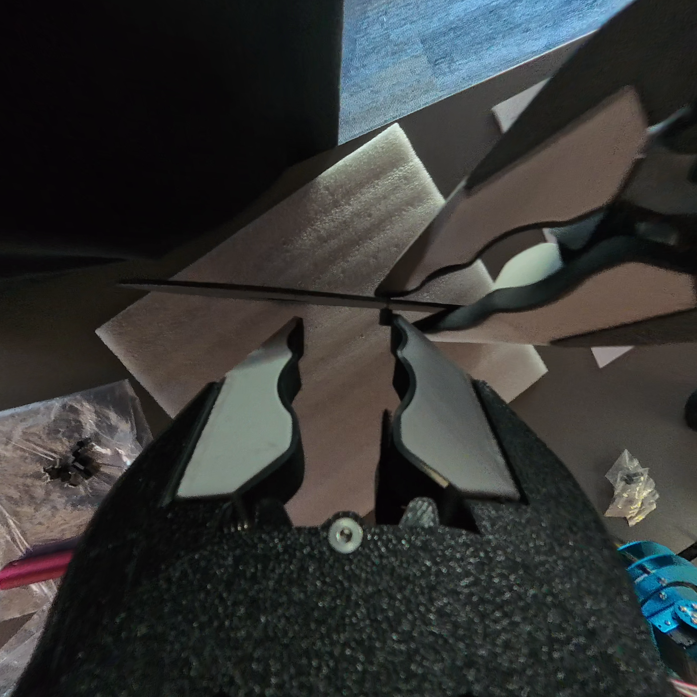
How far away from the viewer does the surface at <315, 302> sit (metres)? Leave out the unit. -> 0.143
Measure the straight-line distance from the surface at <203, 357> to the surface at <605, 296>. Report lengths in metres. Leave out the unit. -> 0.264
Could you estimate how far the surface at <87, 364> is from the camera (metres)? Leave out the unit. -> 0.242
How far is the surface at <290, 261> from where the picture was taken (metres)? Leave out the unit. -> 0.257
